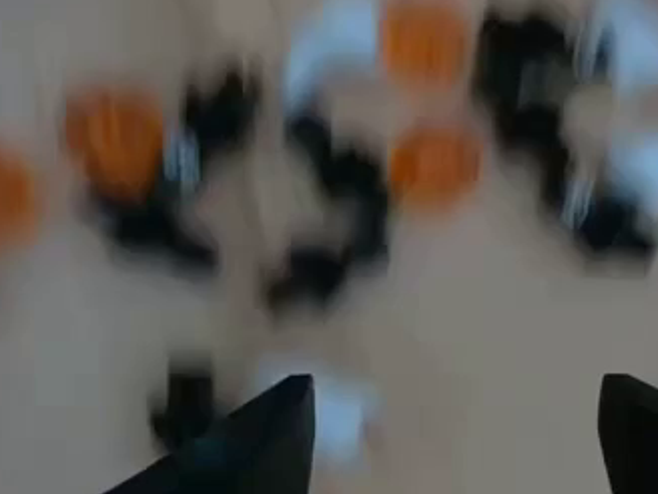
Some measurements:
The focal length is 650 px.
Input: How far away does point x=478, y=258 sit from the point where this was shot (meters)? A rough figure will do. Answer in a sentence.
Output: From the viewpoint of this photo, point x=478, y=258 is 0.17 meters away.
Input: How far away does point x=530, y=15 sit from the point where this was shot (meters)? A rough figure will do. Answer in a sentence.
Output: From the viewpoint of this photo, point x=530, y=15 is 0.18 meters away.
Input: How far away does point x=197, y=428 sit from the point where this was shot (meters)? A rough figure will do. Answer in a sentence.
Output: From the viewpoint of this photo, point x=197, y=428 is 0.16 meters away.
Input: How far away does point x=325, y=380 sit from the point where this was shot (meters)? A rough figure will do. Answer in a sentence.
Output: From the viewpoint of this photo, point x=325, y=380 is 0.17 meters away.
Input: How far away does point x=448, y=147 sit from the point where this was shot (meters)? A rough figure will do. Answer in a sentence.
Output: From the viewpoint of this photo, point x=448, y=147 is 0.17 meters away.
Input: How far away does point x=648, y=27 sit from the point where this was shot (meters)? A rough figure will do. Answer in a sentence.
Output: From the viewpoint of this photo, point x=648, y=27 is 0.18 meters away.
